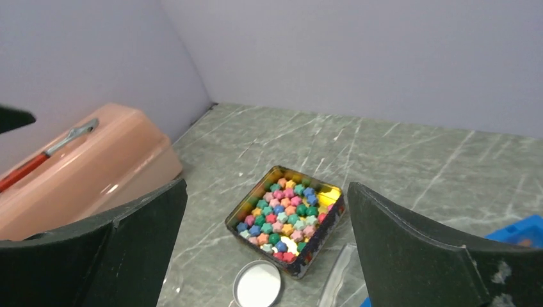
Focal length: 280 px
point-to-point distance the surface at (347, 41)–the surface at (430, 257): 607 mm
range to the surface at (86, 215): 585 mm
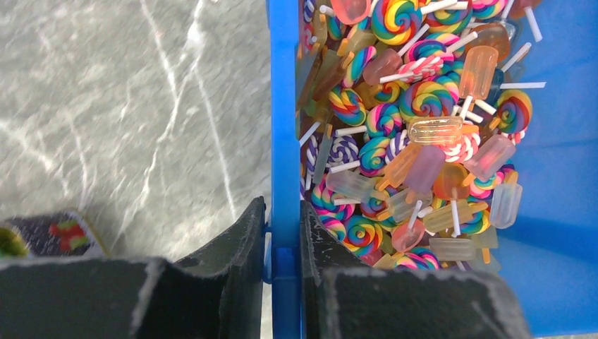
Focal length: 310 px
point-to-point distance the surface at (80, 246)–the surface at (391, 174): 210 mm
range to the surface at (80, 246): 206 mm
